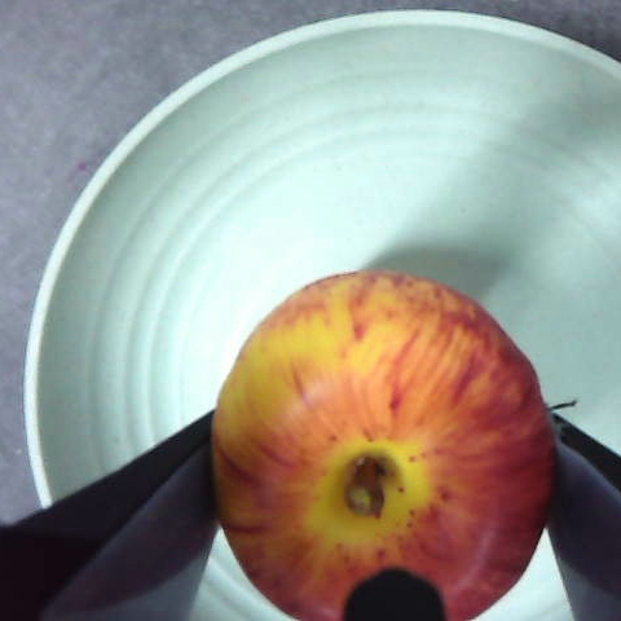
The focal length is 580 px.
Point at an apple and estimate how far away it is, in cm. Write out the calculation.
Position in the image: (382, 434)
Endpoints: (212, 446), (552, 443)
Apparent size = sqrt((552 - 212)^2 + (446 - 443)^2) = 340 px
Physical size: about 6.2 cm
Depth = focal length * physical size / apparent size = 580 * 6.2 / 340 = 10.6 cm
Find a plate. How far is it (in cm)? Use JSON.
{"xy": [480, 154], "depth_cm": 15.7}
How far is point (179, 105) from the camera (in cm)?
14.1
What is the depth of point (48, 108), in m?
0.167
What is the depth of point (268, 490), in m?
0.099
